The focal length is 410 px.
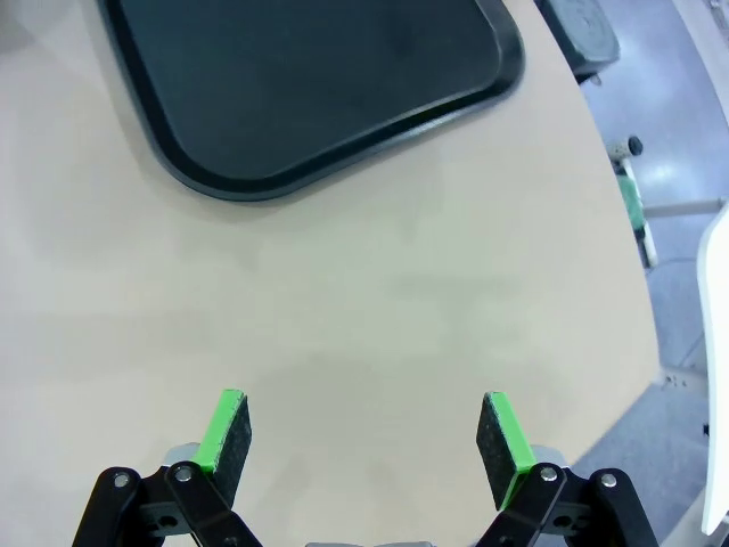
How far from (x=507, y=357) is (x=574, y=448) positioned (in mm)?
123

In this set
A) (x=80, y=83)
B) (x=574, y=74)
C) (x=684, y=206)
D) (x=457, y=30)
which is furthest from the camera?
(x=684, y=206)

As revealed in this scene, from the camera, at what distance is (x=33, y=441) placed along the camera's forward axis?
0.179 m

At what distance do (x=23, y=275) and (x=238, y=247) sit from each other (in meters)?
0.136

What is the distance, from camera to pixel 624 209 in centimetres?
31.3

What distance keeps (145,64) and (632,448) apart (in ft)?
7.033

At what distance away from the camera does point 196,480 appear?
0.083 meters

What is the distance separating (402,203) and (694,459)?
2.853 m

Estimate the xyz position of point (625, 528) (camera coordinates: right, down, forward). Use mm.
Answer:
(56, 52, 63)

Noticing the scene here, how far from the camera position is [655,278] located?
1554 mm

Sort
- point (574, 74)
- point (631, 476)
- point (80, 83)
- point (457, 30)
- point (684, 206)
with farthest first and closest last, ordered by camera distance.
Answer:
point (631, 476) → point (684, 206) → point (574, 74) → point (457, 30) → point (80, 83)

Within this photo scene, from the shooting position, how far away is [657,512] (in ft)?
5.620

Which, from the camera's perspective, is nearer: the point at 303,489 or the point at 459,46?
the point at 303,489

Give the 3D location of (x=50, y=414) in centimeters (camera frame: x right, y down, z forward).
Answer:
(-18.8, 7.8, 18.3)

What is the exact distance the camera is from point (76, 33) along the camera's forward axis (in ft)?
0.580

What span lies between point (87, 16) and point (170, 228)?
0.162 meters

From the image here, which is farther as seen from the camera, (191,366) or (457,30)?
(457,30)

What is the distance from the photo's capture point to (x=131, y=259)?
0.654ft

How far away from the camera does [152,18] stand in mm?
190

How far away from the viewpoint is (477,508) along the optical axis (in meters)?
0.271

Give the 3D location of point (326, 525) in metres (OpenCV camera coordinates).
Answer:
(-0.026, 0.160, 0.236)

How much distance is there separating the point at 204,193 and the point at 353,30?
0.142m

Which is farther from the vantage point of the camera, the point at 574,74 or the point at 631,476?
the point at 631,476
